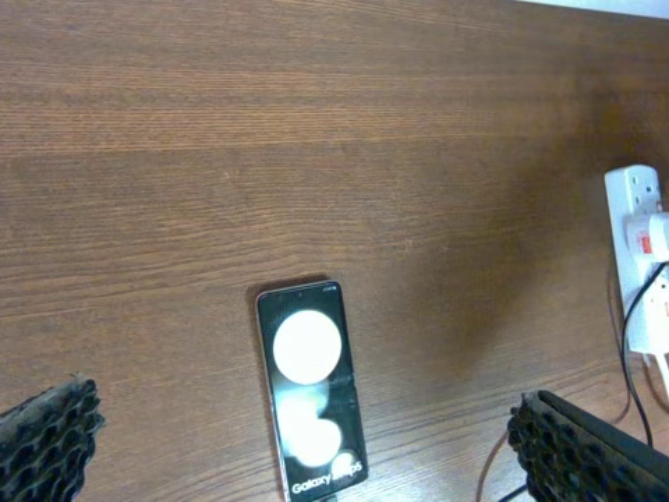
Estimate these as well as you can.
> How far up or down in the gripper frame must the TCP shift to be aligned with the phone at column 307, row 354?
down: 0.154m
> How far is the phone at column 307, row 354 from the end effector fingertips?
0.260m
